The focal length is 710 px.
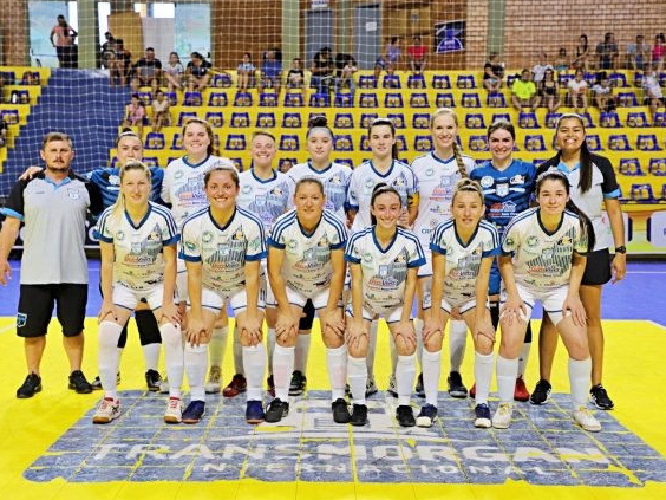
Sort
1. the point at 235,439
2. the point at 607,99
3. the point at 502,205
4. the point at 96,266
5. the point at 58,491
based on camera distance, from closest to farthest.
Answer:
the point at 58,491 < the point at 235,439 < the point at 502,205 < the point at 96,266 < the point at 607,99

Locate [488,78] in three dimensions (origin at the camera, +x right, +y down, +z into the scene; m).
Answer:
(3.56, -3.93, 16.24)

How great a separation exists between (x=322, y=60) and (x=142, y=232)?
1259 centimetres

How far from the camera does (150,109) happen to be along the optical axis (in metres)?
15.5

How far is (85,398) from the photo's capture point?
16.7 ft

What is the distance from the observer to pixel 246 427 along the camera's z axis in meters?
4.47

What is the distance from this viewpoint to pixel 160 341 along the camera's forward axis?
17.2 feet

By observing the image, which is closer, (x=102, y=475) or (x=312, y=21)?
(x=102, y=475)

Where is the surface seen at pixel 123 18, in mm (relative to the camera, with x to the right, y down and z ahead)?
(-5775, -6377, 19401)

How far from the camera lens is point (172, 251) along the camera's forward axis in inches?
185

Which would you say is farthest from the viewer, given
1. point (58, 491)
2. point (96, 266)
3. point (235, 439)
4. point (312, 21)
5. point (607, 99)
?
point (312, 21)

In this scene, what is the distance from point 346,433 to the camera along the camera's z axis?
4371 mm

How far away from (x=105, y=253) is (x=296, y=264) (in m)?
1.27

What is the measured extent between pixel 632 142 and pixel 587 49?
305 cm

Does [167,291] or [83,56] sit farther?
[83,56]

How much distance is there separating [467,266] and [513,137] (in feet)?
3.44

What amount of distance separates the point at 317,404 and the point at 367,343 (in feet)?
2.20

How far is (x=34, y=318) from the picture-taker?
520 centimetres

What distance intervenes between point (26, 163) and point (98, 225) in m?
11.6

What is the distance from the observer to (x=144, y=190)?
15.1 ft

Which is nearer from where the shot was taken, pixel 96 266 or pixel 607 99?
pixel 96 266

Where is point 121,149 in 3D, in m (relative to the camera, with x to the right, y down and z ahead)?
(-1.53, -0.72, 5.08)

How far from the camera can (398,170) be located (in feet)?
16.7
